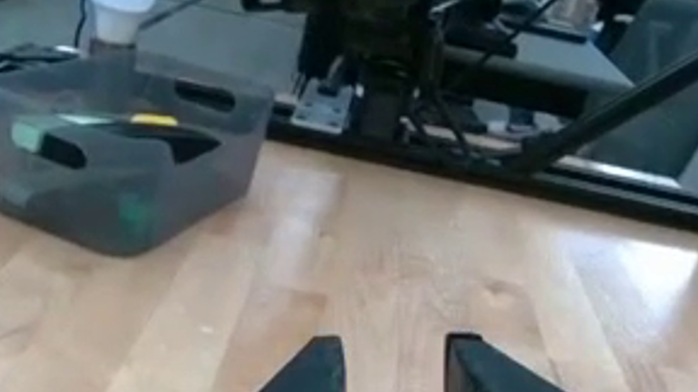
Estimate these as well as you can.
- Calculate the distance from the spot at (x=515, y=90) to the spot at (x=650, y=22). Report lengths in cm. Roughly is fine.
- Around 69cm.
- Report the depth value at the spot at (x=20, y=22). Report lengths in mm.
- Roughly 4098mm from the viewpoint.
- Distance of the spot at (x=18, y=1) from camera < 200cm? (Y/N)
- N
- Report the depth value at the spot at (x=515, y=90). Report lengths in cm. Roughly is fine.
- Around 105cm.
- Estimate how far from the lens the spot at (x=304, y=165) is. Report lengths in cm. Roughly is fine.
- The camera is 71cm from the spot at (x=304, y=165).
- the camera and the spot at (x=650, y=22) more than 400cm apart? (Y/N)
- N
